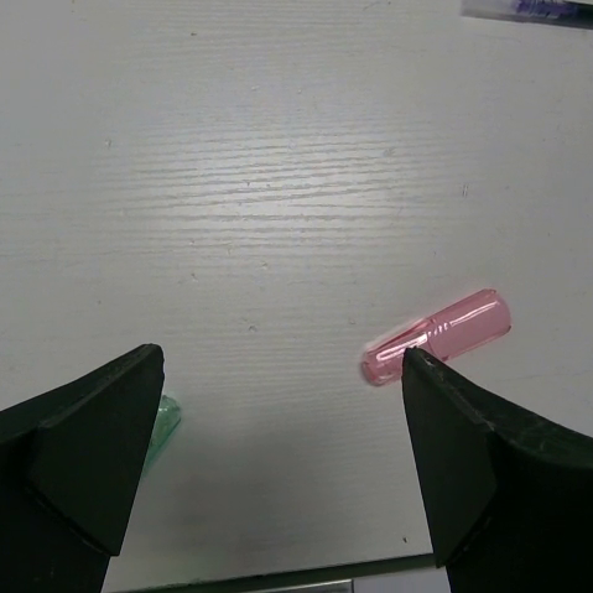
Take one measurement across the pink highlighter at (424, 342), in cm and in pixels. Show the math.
True span ≈ 8.9 cm
Endpoints: (360, 371), (508, 306)
Apparent span = √((508 - 360)² + (371 - 306)²) = 162 px
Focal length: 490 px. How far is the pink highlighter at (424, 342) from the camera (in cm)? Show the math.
Depth = focal length × true span / apparent span = 490 × 8.9 / 162 = 26.9 cm
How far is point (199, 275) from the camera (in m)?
0.259
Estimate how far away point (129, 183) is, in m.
0.255
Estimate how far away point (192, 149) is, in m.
0.259
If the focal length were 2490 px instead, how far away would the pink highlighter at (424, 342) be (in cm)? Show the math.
Depth = focal length × true span / apparent span = 2490 × 8.9 / 162 = 136.8 cm
